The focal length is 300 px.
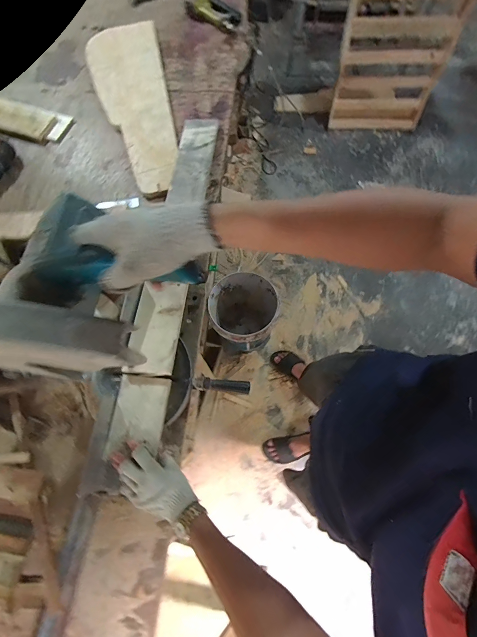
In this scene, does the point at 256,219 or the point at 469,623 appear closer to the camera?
the point at 469,623

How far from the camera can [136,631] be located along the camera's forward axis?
53.5cm

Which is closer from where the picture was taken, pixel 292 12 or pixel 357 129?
pixel 357 129

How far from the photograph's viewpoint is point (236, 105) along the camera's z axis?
1.721 metres

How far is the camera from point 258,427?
131.7cm

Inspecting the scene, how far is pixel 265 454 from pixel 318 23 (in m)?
2.580

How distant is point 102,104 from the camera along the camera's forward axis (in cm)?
94.2

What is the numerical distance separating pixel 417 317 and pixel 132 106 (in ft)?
4.624

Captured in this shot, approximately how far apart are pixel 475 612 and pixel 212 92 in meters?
1.220

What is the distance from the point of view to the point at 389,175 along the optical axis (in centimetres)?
165.2

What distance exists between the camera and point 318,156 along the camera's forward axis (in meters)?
1.729

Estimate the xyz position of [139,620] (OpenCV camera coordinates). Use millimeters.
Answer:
(-180, 547, 544)

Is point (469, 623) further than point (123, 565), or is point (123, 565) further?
point (123, 565)

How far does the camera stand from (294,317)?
4.758 ft

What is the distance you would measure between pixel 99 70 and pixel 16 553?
1323 mm

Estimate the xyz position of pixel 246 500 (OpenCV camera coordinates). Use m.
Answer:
(0.034, 0.745, 1.228)

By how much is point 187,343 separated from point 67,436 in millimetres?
319

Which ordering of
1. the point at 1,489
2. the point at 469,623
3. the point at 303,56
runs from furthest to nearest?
the point at 303,56 → the point at 1,489 → the point at 469,623

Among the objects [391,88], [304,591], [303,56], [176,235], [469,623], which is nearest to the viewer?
[469,623]

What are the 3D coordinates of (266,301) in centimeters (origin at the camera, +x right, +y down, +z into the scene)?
(13.0, -8.0, 139.4)

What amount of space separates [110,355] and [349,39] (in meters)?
1.944

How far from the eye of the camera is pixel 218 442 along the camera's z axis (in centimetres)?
131.1

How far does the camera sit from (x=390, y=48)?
1.508 m
